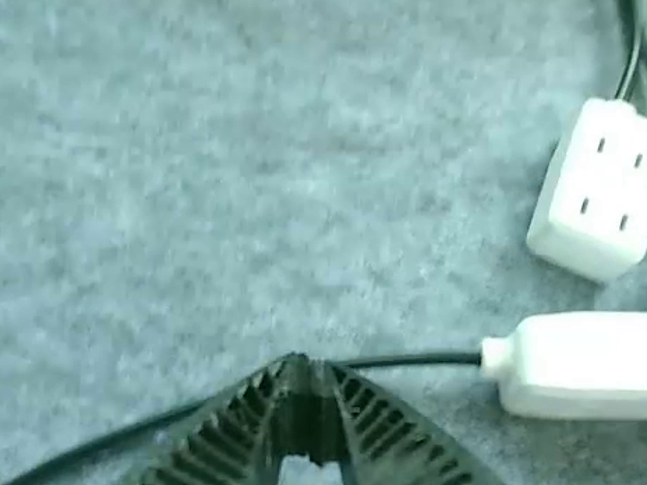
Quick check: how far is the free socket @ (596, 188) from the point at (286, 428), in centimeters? About 11.7cm
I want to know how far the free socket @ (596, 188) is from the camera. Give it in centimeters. About 17.6cm
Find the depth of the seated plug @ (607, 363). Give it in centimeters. About 14.9cm
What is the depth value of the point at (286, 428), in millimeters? About 111mm
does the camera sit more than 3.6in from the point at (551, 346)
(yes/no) Yes
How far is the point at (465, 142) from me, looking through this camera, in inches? About 8.0in
